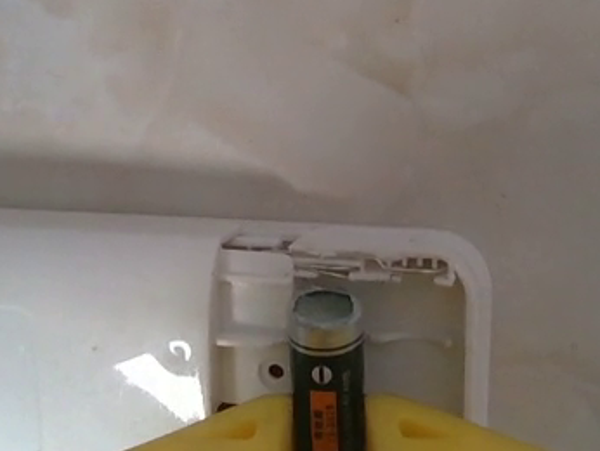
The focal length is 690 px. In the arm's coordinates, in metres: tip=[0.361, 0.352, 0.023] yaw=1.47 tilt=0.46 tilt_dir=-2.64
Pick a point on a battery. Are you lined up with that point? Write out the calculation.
Battery: pixel (323, 326)
Where the gripper would land: (330, 428)
Gap right in the image ≈ 0.001 m
Gap up in the image ≈ 0.017 m
Image right, in the arm's axes = (cos(yaw), sin(yaw)) = (cos(1.47), sin(1.47)) = (0.101, 0.995)
Image up, in the arm's axes = (-sin(yaw), cos(yaw)) = (-0.995, 0.101)
Move = gap right × image right + gap up × image up = 0.001 × (0.101, 0.995) + 0.017 × (-0.995, 0.101) = (-0.017, 0.003) m
New position = tip + move = (0.361, 0.352) + (-0.017, 0.003) = (0.344, 0.355) m
Length of the move = √((-0.017)² + 0.003²) = 0.017 m
Lined up (within 0.02 m)? 0.017 < 0.02, so yes
